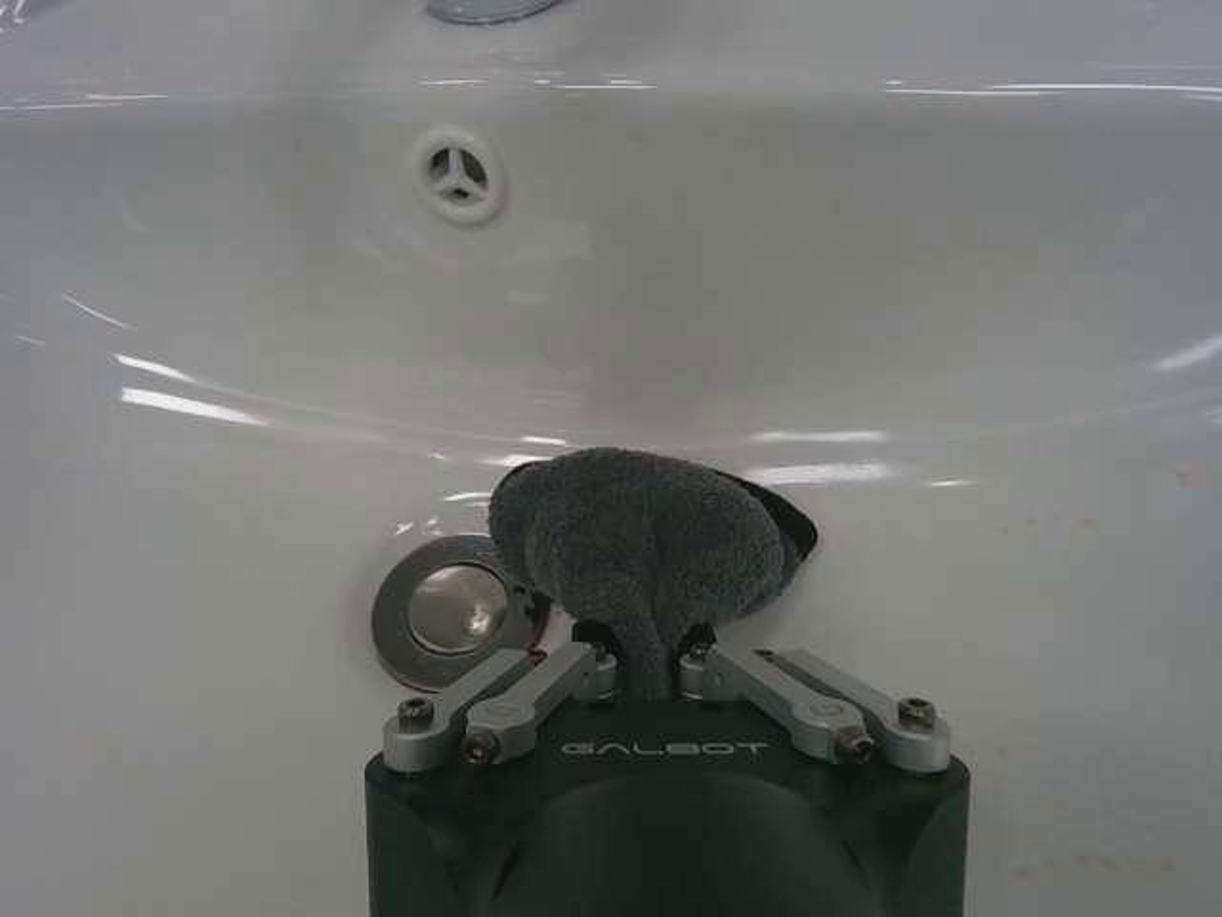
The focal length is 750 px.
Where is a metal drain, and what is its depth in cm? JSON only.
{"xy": [461, 180], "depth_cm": 22.0}
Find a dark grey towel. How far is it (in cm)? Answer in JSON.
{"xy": [652, 545], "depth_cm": 17.5}
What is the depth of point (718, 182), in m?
0.202
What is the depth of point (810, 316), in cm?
21.8
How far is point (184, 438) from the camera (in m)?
0.288
